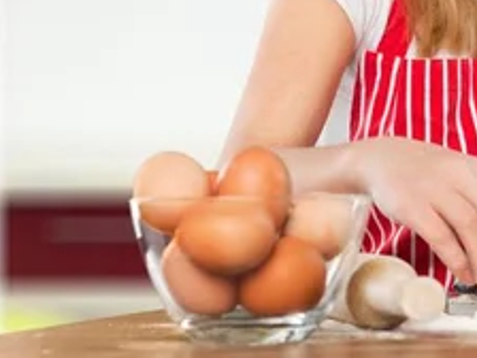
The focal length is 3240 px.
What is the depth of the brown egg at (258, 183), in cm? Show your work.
Edges: (221, 174), (289, 212)
Physical size ≈ 5.7 cm
Size in the image = √((289 - 221)² + (212 - 174)²) = 78 px
Distance = focal length · physical size / size in the image = 3240 · 5.7 / 78 = 236.8 cm
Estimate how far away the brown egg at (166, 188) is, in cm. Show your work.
Edges: (196, 160), (141, 217)
Physical size ≈ 5.8 cm
Size in the image = √((196 - 141)² + (217 - 160)²) = 79 px
Distance = focal length · physical size / size in the image = 3240 · 5.8 / 79 = 237.9 cm
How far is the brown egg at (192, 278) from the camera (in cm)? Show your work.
Edges: (162, 256), (234, 307)
Physical size ≈ 6.5 cm
Size in the image = √((234 - 162)² + (307 - 256)²) = 88 px
Distance = focal length · physical size / size in the image = 3240 · 6.5 / 88 = 239.3 cm
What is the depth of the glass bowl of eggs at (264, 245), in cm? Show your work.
Edges: (129, 203), (370, 203)
Physical size ≈ 17.6 cm
Size in the image = 370 - 129 = 241 px
Distance = focal length · physical size / size in the image = 3240 · 17.6 / 241 = 236.6 cm
